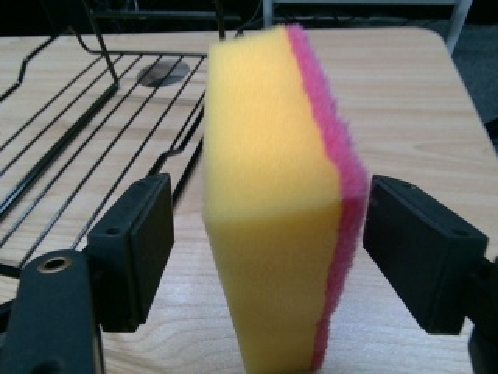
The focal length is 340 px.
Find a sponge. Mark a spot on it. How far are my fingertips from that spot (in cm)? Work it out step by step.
Where the fingertips would meet: pixel (268, 206), depth: about 11.2 cm
Sponge: pixel (287, 181), depth: about 6.0 cm
Ahead = object depth - fingertip depth = 6.0 - 11.2 = -5.2 cm
Right of the fingertips: about -0.1 cm
Down from the fingertips: about -0.7 cm
Distance = sqrt(ahead^2 + right^2 + down^2) = sqrt((-5.2)^2 + (-0.1)^2 + (-0.7)^2) = 5.2 cm
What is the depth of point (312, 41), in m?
0.33
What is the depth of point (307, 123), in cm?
7.0
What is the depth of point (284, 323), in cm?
9.1
